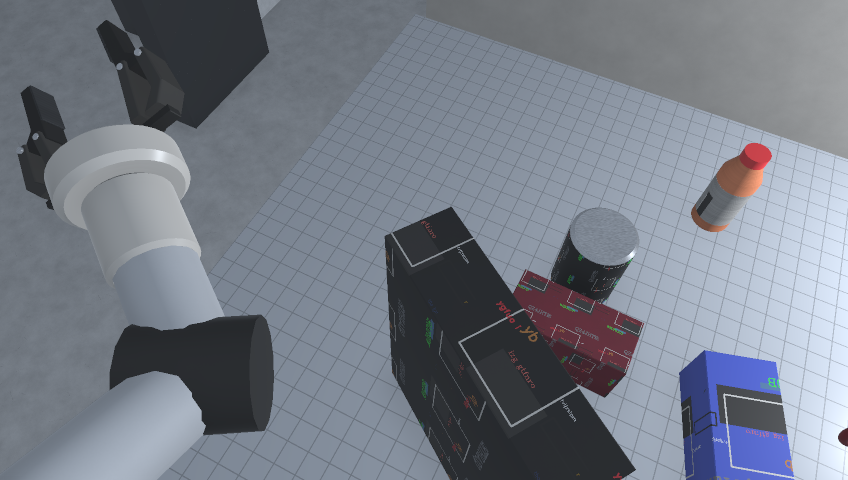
- For the spot at column 126, row 373 and the spot at column 648, row 369, which is farther from the camera?
- The spot at column 648, row 369
- i need the depth for the can at column 596, row 253
A rough figure will do.
- ~24 in
- Range to the box at column 580, row 332? A rough figure will do.
- ~24 in
- Find the depth of the bottle at column 731, row 188. A rough figure will do.
- ~28 in
- What distance is there between the box at column 580, row 332 and the can at column 596, row 253? A rough figure will do.
- ~3 in
- Give me the range from the camera to the spot at column 686, row 388. A rough figure will do.
- ~25 in
